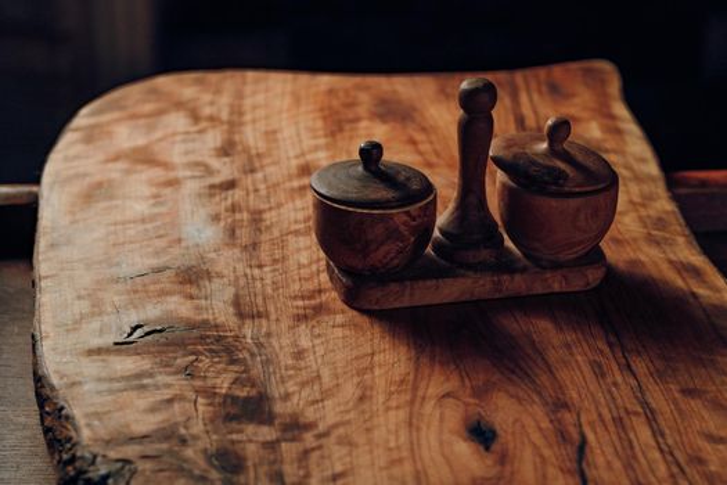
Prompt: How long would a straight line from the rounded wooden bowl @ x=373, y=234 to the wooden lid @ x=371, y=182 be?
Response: I get 3.0 cm.

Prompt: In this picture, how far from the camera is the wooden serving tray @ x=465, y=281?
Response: Roughly 105.6 cm from the viewpoint.

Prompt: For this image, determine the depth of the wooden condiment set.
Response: The camera is 107.0 cm from the wooden condiment set.

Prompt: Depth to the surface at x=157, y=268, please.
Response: I'd say 108.9 cm.

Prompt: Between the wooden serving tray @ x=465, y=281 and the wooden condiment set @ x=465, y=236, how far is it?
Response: About 3.1 cm apart.

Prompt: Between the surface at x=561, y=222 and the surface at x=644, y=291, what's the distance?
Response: Looks like 7.5 cm.

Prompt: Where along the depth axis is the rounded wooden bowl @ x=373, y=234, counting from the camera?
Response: It's about 101.6 cm away.

